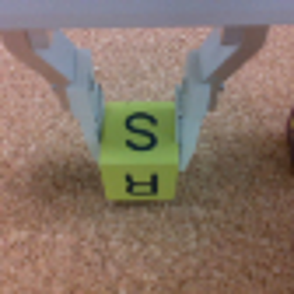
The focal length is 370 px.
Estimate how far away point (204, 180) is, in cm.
19.9
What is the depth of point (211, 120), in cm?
22.8
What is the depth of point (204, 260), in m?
0.170
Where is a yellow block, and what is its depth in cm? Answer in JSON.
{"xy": [138, 159], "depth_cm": 16.7}
